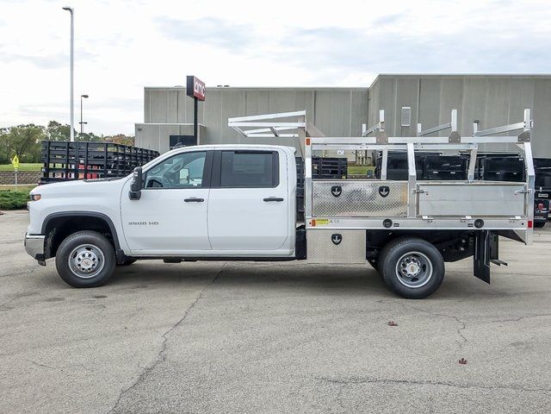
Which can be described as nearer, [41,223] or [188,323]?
[188,323]

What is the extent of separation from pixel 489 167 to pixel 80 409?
1608 centimetres

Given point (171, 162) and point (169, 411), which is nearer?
point (169, 411)

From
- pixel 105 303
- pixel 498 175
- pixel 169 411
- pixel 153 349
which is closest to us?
pixel 169 411

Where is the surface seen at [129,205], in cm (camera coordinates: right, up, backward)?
(-199, 2, -790)

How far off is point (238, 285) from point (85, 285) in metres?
2.13

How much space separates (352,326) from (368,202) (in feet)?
6.04

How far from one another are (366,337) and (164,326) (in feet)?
7.08

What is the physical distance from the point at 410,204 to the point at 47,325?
14.9 ft

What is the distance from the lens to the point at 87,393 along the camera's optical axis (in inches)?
174

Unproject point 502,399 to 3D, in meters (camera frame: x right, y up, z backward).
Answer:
(1.70, -1.44, -4.34)

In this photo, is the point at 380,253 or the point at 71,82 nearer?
the point at 380,253

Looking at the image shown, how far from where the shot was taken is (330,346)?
559 centimetres

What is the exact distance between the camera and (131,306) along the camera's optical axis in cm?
711

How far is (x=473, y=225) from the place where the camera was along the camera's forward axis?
292 inches

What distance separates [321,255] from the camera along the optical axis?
7.62 meters

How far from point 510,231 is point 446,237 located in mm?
822

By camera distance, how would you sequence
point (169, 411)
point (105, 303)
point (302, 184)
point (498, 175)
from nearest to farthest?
point (169, 411) < point (105, 303) < point (302, 184) < point (498, 175)

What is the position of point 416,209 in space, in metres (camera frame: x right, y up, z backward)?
(1.80, -0.03, -7.43)

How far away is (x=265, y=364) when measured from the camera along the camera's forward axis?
5.09 meters

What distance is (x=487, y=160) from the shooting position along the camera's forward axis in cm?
1797

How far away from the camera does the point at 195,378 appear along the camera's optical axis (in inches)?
187

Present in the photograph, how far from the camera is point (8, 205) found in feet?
70.9
